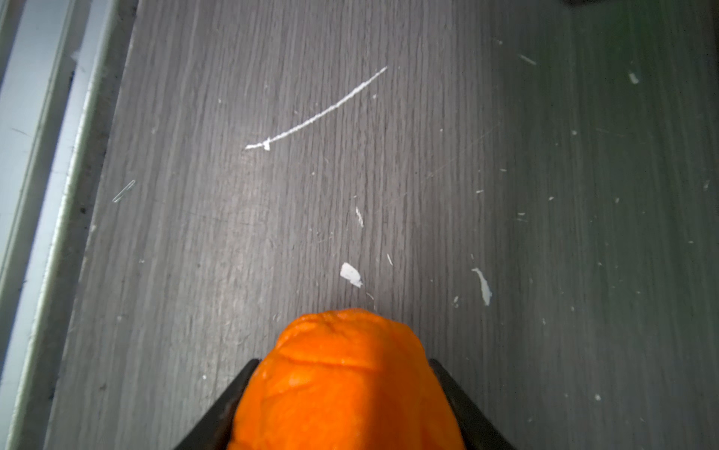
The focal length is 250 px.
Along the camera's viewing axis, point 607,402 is 4.2 in out.
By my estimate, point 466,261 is 4.5 in from the camera.
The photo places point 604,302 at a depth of 4.5 in.
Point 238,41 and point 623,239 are 8.1 in apart.
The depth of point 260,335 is 4.2 in.
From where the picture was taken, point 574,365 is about 4.3 in away.
